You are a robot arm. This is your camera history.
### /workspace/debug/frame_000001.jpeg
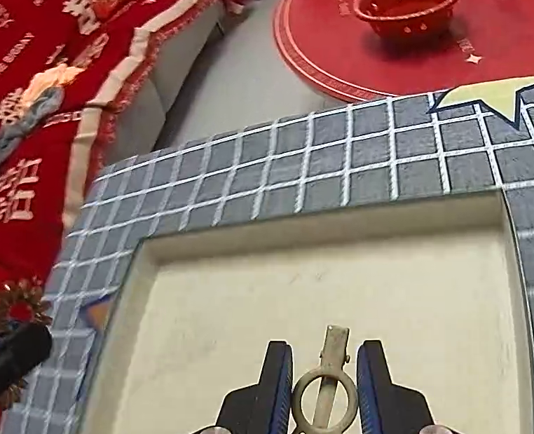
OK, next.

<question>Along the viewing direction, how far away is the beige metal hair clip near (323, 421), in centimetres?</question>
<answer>about 11.4 cm</answer>
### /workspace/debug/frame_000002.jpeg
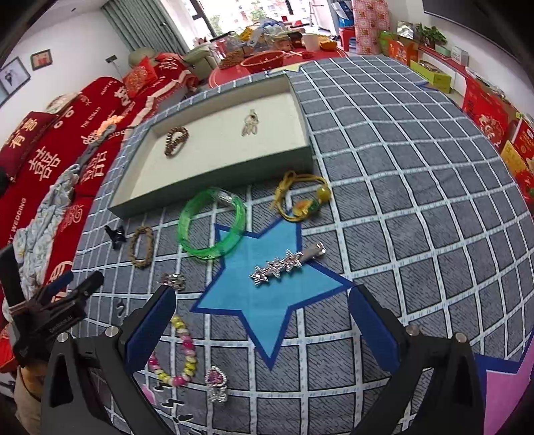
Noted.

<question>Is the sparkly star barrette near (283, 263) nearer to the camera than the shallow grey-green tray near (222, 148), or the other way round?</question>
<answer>the sparkly star barrette</answer>
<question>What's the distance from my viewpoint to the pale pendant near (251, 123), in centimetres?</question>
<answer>about 26.5 cm</answer>
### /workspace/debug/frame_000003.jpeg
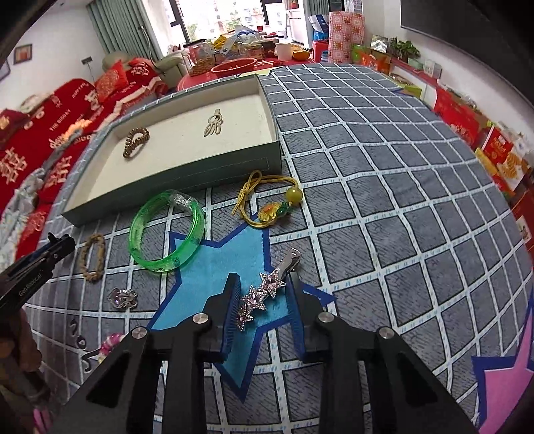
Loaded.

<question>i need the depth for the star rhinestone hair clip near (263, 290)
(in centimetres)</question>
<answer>about 12.4 cm</answer>
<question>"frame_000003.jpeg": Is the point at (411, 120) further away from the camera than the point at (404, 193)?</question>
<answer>yep</answer>
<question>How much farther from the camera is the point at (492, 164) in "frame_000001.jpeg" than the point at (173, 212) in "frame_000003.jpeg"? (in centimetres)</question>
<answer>11.1 cm</answer>
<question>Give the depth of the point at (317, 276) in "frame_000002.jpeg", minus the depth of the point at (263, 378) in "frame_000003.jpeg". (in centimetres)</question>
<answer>5.0 cm</answer>
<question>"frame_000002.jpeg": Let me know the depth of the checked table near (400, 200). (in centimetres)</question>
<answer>about 15.2 cm</answer>
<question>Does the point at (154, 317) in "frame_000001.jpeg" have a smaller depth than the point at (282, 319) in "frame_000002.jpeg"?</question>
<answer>nope</answer>
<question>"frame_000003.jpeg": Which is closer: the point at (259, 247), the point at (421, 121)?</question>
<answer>the point at (259, 247)</answer>
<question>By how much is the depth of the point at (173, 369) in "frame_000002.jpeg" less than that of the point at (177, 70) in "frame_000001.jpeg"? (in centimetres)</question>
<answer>146.4 cm</answer>
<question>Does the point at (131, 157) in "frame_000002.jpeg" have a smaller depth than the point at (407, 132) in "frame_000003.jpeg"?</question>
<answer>nope</answer>
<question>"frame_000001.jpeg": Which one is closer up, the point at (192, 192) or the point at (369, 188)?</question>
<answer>the point at (369, 188)</answer>
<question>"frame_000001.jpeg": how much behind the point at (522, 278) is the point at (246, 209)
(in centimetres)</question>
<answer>about 17.8 cm</answer>
